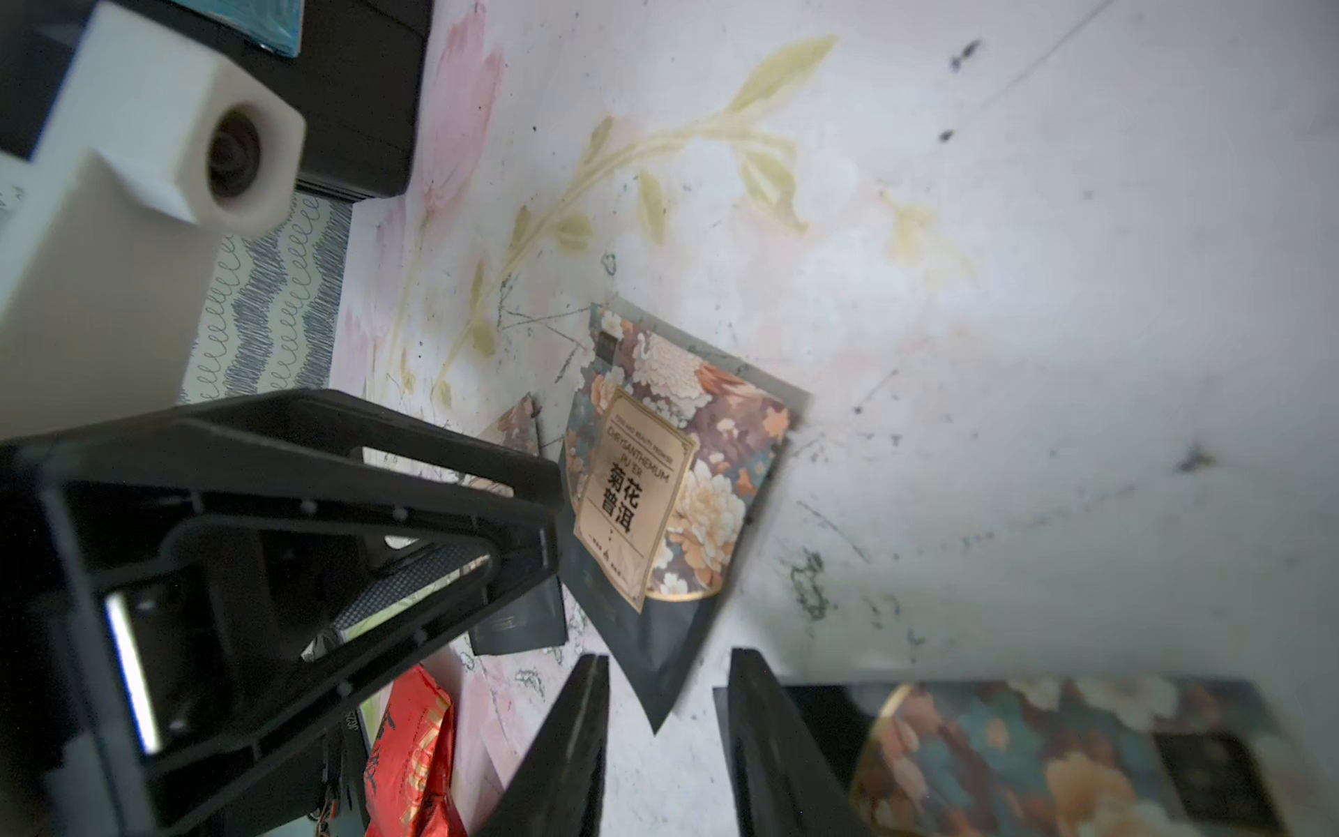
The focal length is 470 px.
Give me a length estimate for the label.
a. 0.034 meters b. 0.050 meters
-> b. 0.050 meters
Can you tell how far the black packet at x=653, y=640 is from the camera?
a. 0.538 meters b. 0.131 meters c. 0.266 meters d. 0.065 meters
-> b. 0.131 meters
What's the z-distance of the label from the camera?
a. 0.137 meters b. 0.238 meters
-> a. 0.137 meters
